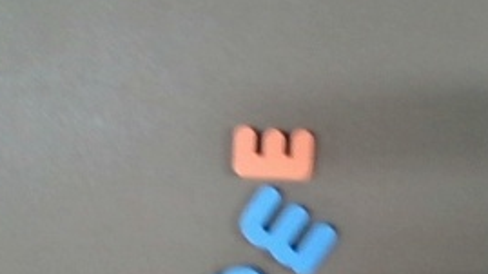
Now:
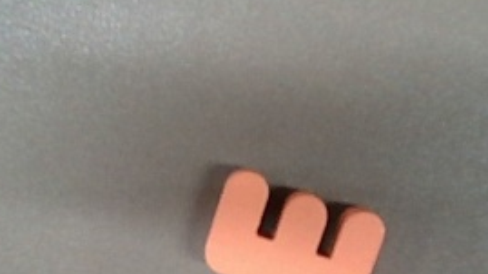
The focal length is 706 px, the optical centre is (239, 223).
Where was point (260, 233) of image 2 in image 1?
[257, 153]
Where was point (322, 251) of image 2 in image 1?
[288, 155]
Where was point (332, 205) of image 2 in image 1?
[288, 133]
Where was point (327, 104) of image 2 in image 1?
[272, 87]
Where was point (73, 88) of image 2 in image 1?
[157, 112]
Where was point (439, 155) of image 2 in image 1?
[330, 96]
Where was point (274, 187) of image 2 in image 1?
[259, 132]
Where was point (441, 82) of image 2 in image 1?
[321, 62]
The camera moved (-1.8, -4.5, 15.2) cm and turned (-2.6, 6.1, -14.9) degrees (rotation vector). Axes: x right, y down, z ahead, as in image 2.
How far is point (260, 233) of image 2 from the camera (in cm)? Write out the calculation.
Same point in image 1: (257, 153)
Lens distortion: small
Corrected for the turn = (257, 153) rotated by (2.6, -6.1, 14.9) degrees = (204, 118)
Parallax in y = 118 - 233 = -115 px
Pixels from centre = 118 - 223 = -105 px
Depth = (focal length * move down - pixels from centre * move ahead) / parallax = (706 * (-4.5) - (-105) * 15.2) / (-115) = (-3177 - (-1596)) / (-115) = -1581 / (-115) = 13.7 cm
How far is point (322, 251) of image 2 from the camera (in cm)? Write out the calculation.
Same point in image 1: (288, 155)
Lens distortion: small
Corrected for the turn = (288, 155) rotated by (2.6, -6.1, 14.9) degrees = (234, 128)
Parallax in y = 128 - 251 = -123 px
Pixels from centre = 128 - 223 = -95 px
Depth = (focal length * move down - pixels from centre * move ahead) / parallax = (706 * (-4.5) - (-95) * 15.2) / (-123) = (-3177 - (-1444)) / (-123) = -1733 / (-123) = 14.1 cm
